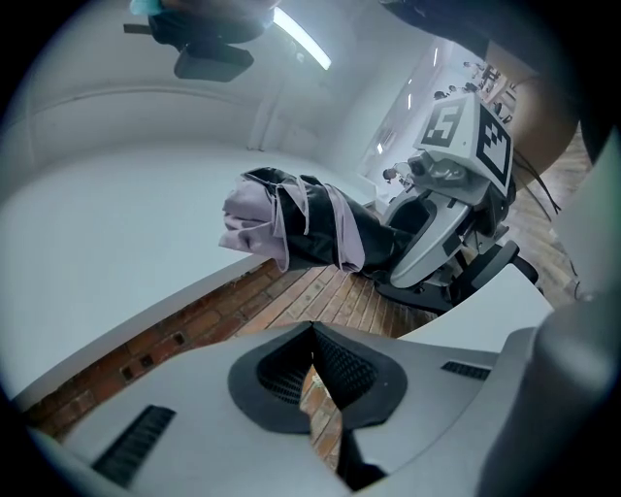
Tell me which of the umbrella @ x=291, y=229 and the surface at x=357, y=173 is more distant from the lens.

surface at x=357, y=173

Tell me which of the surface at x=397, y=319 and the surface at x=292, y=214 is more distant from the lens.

surface at x=397, y=319

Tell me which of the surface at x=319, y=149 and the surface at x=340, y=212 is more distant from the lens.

surface at x=319, y=149

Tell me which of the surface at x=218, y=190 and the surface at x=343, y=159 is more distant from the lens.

surface at x=343, y=159

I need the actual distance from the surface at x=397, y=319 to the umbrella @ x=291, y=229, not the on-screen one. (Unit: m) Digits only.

0.94

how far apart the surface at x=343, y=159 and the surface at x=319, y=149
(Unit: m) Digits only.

0.56

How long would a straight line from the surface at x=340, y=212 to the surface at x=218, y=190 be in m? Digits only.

0.75

